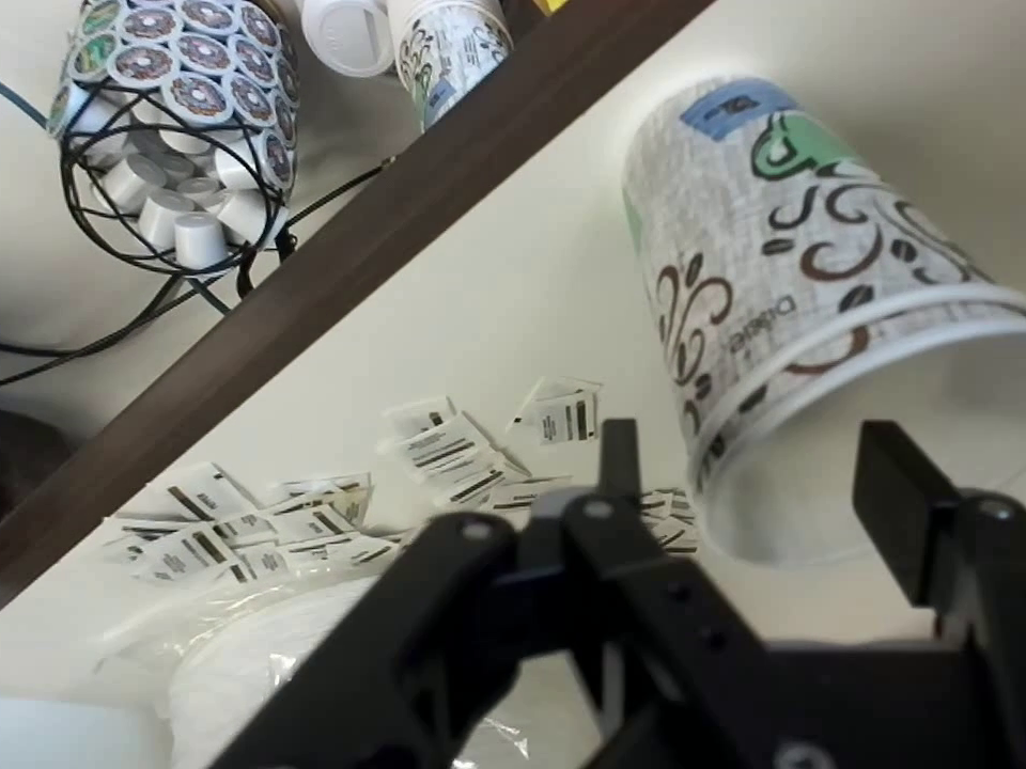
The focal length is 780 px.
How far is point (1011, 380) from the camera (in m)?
0.18
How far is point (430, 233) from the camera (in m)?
0.25
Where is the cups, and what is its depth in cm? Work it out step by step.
Pixel: (793, 236)
Edge pixels: (687, 470), (913, 205)
Span in pixels = √((913 − 687)² + (470 − 205)²) = 348 px
Real span ≈ 7.9 cm
Depth = focal length × real span ÷ span in pixels = 780 × 7.9 ÷ 348 = 17.7 cm
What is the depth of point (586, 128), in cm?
22.9
